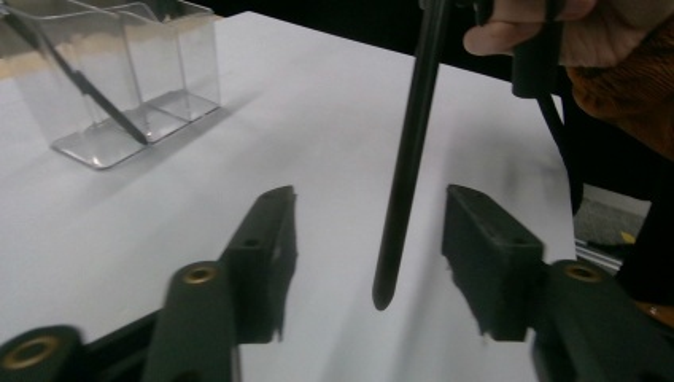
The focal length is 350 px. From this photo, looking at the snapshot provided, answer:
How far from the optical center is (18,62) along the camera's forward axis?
0.674 ft

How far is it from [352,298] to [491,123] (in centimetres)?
28.3

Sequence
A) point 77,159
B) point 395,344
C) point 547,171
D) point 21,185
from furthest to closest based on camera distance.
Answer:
point 547,171 → point 77,159 → point 21,185 → point 395,344

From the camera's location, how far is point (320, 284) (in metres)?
0.20

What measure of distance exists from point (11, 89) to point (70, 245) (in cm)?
21.2

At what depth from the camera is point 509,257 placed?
0.07 m

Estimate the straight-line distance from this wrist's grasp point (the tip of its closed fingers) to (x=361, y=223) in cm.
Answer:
12.4

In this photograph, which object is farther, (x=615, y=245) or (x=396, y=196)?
(x=615, y=245)

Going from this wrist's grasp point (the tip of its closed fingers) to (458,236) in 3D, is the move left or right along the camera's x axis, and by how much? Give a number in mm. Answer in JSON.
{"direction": "right", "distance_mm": 23}

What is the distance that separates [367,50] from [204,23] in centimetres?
29.1

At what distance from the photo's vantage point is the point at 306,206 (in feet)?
0.80

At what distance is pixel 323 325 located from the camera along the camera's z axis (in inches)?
6.98

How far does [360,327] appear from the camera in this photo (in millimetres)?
179

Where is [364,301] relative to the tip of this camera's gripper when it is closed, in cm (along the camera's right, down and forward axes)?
(0.6, 5.3, 7.8)

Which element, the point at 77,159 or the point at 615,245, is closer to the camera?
the point at 77,159

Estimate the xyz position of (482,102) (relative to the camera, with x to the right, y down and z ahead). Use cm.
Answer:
(17.6, -10.8, 41.7)

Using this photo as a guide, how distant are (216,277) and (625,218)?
1717 mm

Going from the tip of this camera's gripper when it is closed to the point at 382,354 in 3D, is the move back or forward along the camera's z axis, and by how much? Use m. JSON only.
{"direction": "forward", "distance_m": 0.056}

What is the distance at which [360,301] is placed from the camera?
7.51 inches

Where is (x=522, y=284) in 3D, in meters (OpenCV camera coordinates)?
(0.039, 0.019, 0.072)

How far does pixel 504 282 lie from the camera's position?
7.2 cm

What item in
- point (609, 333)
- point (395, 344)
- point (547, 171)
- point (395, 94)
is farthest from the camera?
point (395, 94)

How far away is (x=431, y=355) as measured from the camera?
0.17 m

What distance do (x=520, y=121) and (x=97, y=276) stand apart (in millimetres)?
418

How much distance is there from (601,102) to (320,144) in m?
0.23

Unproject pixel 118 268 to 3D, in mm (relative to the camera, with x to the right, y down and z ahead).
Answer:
(-119, 42, 186)

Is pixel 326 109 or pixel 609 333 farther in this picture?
pixel 326 109
